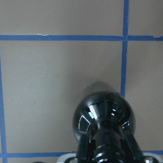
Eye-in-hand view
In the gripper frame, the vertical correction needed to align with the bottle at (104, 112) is 19 millimeters up.
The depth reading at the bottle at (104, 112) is 196 millimeters.
